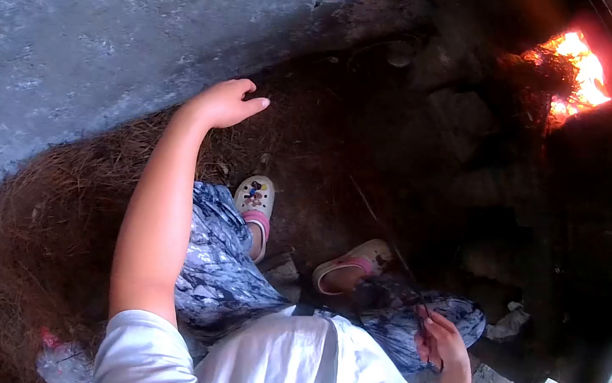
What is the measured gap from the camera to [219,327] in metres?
0.369

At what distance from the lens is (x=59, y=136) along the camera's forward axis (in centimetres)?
51.7

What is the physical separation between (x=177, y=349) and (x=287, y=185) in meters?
0.630

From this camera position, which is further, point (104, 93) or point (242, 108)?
point (104, 93)

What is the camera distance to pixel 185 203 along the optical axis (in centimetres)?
26.7

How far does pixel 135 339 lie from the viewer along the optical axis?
0.536 feet

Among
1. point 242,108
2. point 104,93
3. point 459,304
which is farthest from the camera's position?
point 104,93

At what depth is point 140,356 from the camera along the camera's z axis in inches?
5.99

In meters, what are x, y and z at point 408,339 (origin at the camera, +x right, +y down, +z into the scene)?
(0.214, 0.291, 0.428)

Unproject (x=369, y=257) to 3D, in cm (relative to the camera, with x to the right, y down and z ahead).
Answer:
(18.8, 18.9, 72.0)

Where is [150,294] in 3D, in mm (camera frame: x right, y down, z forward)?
(-162, 108, 220)

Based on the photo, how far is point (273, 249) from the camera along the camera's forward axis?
30.66 inches

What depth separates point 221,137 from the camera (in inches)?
29.82

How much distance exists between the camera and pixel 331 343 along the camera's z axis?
250 mm

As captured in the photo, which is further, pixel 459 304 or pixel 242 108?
pixel 459 304

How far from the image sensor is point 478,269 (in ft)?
2.388

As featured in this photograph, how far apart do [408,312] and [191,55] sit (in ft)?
2.630

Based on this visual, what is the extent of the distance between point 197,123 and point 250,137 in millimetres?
509

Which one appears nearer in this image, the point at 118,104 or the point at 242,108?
the point at 242,108

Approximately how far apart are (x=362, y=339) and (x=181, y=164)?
0.308 meters

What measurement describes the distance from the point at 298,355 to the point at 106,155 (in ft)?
2.499

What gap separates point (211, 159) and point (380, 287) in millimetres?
620

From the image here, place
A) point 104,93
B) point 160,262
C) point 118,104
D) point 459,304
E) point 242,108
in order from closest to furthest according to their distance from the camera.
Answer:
1. point 160,262
2. point 242,108
3. point 459,304
4. point 104,93
5. point 118,104
